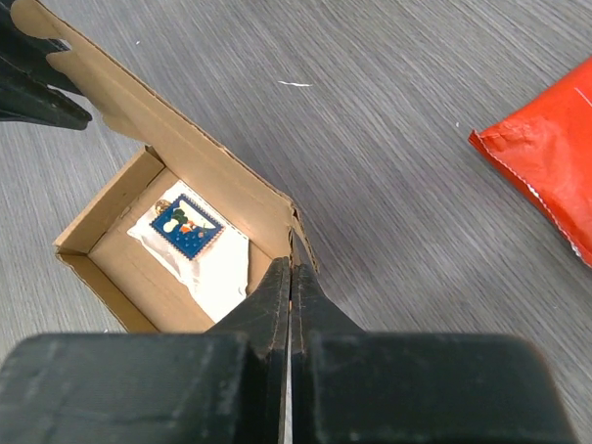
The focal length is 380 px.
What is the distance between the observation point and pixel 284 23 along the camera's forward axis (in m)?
0.287

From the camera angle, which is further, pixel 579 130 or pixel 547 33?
pixel 547 33

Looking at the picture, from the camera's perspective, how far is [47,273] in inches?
11.34

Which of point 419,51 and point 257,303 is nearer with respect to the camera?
point 257,303

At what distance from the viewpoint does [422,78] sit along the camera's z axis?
0.242 meters

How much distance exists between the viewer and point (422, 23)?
0.252m

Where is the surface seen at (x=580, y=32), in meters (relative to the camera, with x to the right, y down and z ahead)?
(0.165, -0.110, 0.220)

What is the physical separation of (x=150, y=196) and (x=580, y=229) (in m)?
0.243

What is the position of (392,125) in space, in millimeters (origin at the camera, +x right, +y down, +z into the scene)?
(60, -60, 239)

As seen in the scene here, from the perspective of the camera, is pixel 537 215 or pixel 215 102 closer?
pixel 537 215

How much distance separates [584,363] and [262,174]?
7.96 inches

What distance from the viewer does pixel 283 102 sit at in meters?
0.268

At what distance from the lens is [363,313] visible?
0.213 m

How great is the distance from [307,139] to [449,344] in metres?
0.230

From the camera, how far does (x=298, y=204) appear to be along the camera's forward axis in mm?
243

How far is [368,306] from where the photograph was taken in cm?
21.3

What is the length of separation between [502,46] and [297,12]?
0.476 ft

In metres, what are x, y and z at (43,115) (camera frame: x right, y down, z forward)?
(-0.120, -0.051, 0.181)

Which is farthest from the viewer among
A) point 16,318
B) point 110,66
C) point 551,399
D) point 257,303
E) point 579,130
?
point 16,318

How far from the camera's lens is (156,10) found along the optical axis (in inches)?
13.13

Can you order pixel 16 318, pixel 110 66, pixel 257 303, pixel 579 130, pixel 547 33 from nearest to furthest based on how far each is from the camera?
1. pixel 257 303
2. pixel 110 66
3. pixel 579 130
4. pixel 547 33
5. pixel 16 318

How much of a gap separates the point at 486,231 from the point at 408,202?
4.4 cm

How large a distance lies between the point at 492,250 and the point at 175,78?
25.9 centimetres
